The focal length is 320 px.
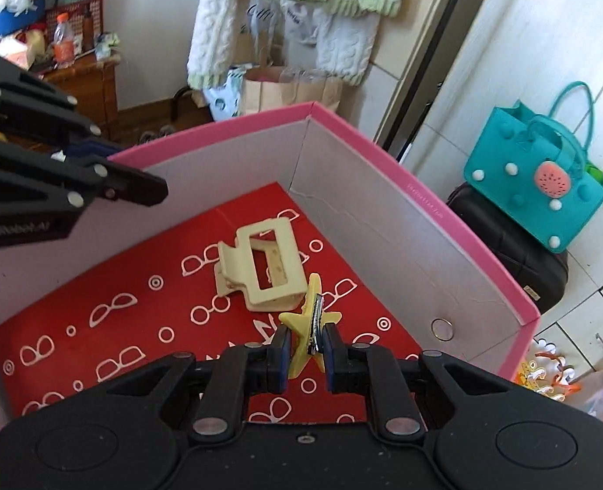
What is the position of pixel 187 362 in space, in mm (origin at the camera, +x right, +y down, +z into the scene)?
(-32, 32, 83)

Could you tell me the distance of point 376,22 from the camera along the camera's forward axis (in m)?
0.84

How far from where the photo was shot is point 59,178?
0.10m

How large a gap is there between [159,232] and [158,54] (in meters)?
1.31

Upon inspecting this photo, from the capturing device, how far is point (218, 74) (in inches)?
31.36

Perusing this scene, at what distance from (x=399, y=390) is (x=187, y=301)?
0.16 metres

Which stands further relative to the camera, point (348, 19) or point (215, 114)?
point (215, 114)

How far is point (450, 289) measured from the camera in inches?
7.61

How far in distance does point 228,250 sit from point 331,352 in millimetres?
108

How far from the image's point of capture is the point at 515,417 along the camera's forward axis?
1.99 inches

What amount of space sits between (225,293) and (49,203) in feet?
0.41

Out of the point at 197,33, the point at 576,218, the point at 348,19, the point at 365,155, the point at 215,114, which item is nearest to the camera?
the point at 365,155

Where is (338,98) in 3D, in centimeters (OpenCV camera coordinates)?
(12.0, -48.8, 100.2)

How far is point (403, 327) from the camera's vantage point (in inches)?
8.98

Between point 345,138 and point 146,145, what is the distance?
0.422 feet

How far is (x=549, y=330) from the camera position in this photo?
31.18 inches

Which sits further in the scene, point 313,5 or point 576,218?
point 313,5

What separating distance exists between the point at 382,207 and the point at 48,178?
192 mm

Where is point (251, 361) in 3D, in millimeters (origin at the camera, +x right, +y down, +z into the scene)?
(-15, 35, 93)

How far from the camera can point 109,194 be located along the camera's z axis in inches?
5.48

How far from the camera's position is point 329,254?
0.24 metres

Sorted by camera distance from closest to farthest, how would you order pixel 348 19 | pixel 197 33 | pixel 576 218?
pixel 576 218, pixel 197 33, pixel 348 19
